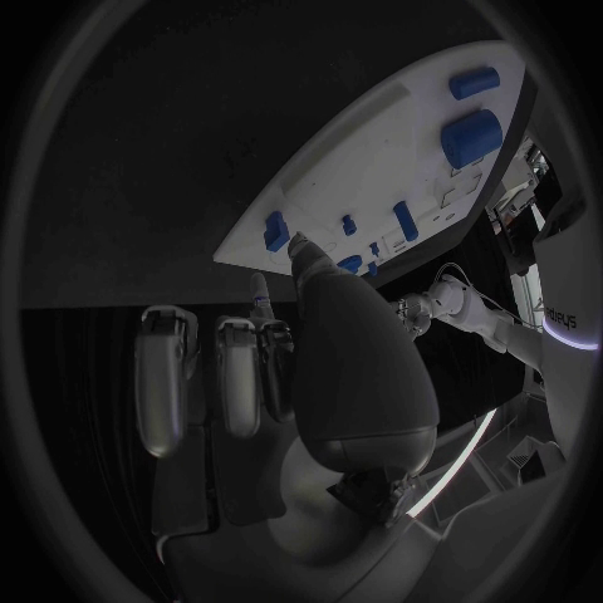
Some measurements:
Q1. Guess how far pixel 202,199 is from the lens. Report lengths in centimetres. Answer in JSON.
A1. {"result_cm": 11.7}

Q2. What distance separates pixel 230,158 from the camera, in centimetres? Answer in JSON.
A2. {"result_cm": 9.9}

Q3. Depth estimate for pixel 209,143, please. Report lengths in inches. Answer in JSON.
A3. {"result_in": 3.3}

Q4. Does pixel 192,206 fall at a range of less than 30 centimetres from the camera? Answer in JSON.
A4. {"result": true}

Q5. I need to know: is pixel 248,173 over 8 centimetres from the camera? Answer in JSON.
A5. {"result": true}

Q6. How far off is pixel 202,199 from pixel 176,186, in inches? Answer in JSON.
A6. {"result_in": 1.0}

